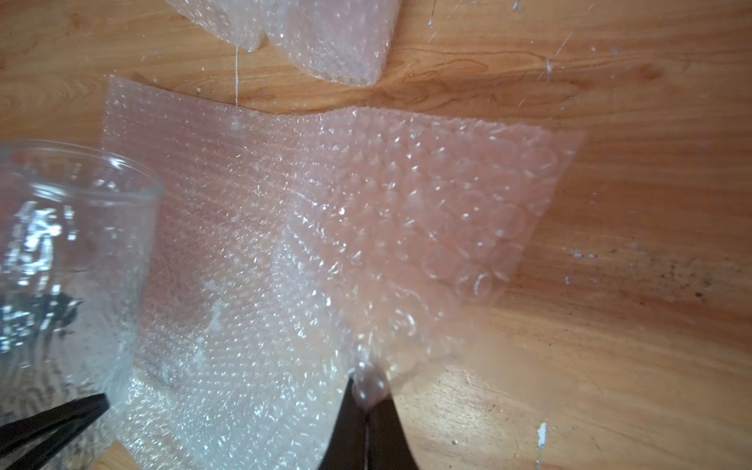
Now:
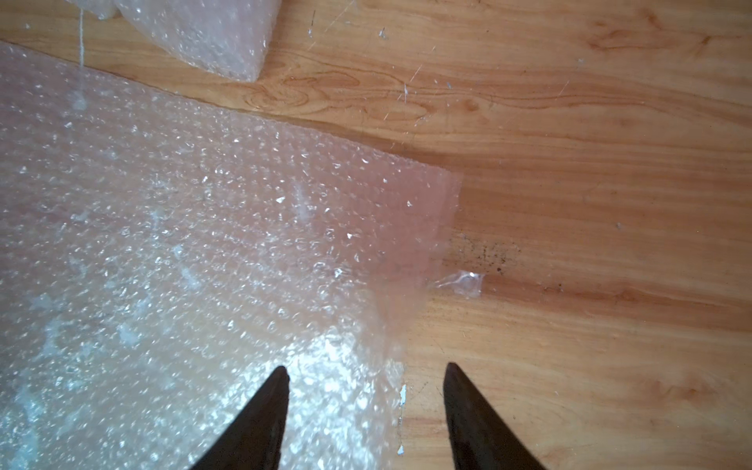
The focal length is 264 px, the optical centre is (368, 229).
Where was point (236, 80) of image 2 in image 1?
[357, 86]
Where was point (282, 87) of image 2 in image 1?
[400, 85]
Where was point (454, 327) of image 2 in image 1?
[620, 365]
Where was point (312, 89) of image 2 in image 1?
[432, 84]
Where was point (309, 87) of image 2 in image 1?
[429, 81]
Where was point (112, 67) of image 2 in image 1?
[257, 90]
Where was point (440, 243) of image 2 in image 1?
[598, 254]
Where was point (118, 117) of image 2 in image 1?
[261, 133]
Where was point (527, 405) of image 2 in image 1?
out of view
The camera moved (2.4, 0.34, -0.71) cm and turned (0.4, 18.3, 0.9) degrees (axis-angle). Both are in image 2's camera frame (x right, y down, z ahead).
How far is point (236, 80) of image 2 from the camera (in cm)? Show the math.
In image 1: (357, 86)
Lens distortion: small, but non-square pixels can throw off triangulation
Depth by eye ≈ 18.7 cm
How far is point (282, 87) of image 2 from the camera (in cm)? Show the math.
In image 1: (400, 85)
Lens distortion: small, but non-square pixels can throw off triangulation
Depth by eye ≈ 18.6 cm
